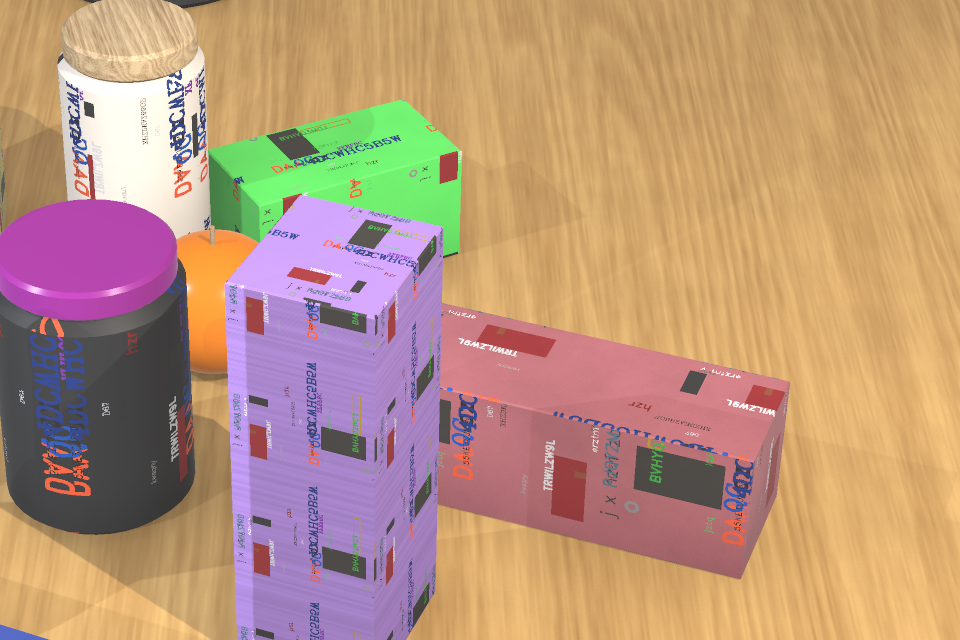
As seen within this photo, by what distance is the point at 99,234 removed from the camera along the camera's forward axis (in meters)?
1.142

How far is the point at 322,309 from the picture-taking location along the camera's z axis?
990mm

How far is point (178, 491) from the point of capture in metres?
1.187

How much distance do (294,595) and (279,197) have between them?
0.291m

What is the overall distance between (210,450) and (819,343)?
0.328 meters

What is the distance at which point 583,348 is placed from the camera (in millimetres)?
1195

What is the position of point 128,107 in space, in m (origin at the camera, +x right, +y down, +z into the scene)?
(-0.175, -0.106, 1.257)

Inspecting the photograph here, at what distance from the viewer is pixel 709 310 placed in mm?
1349

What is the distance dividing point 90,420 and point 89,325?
0.162 ft

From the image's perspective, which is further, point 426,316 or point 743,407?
point 743,407

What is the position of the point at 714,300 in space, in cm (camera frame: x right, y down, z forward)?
(12.6, -1.1, 135.8)

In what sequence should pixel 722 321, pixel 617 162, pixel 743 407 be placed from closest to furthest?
pixel 743 407, pixel 722 321, pixel 617 162

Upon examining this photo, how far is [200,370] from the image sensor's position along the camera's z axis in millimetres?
1270

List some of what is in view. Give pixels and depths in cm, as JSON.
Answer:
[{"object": "jar", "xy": [136, 110], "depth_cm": 125.8}]

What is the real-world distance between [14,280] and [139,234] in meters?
0.064

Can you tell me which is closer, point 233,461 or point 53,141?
point 233,461

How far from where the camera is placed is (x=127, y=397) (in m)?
1.134

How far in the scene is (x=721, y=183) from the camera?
4.786ft
